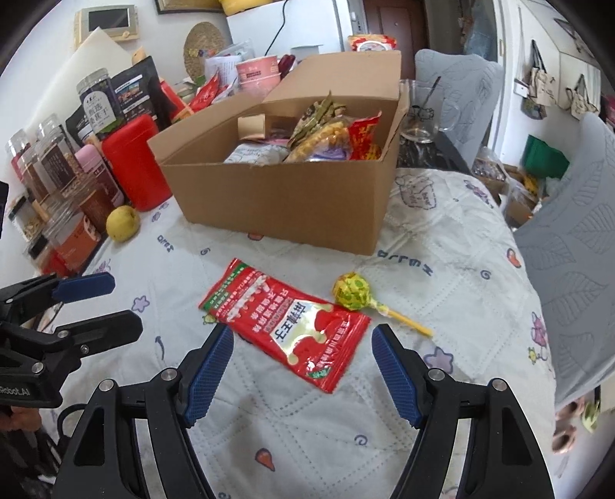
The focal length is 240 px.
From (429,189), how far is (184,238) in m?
0.299

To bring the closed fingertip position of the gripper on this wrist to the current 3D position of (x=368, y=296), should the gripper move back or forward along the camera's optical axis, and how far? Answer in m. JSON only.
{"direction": "forward", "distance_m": 0.031}

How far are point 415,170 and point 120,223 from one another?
422mm

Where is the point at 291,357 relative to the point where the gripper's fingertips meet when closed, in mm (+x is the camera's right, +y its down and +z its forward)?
(-8, 26, 18)

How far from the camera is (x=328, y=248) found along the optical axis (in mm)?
210

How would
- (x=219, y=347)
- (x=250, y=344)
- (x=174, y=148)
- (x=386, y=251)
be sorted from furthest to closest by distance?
(x=174, y=148) > (x=386, y=251) > (x=250, y=344) > (x=219, y=347)

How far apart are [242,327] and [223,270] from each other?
71 millimetres

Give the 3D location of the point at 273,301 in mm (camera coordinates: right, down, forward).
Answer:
(-22, 29, 176)

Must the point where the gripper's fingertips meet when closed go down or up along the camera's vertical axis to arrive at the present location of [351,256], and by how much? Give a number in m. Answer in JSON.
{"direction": "up", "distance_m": 0.042}

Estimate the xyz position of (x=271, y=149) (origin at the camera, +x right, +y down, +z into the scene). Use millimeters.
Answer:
(-40, -149, 287)

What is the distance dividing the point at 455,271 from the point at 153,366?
26.5cm

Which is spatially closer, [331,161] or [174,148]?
[331,161]

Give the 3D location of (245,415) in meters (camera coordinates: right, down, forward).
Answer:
(-0.036, 0.097, 0.125)

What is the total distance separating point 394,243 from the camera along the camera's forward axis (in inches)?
7.89

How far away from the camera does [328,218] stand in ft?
0.591

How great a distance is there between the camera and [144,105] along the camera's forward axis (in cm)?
30.3

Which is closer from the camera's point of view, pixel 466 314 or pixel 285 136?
pixel 466 314

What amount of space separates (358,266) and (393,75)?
351mm

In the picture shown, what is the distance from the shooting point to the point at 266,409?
12.9 centimetres

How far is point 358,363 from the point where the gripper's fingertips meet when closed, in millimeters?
47

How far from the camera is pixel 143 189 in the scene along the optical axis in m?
0.309

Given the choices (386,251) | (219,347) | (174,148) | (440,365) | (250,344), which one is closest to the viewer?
(219,347)

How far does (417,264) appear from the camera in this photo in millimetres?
179

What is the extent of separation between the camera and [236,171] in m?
0.170

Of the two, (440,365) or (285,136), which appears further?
(285,136)

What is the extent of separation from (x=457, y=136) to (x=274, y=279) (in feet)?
1.682

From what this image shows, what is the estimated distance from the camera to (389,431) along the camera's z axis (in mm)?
108
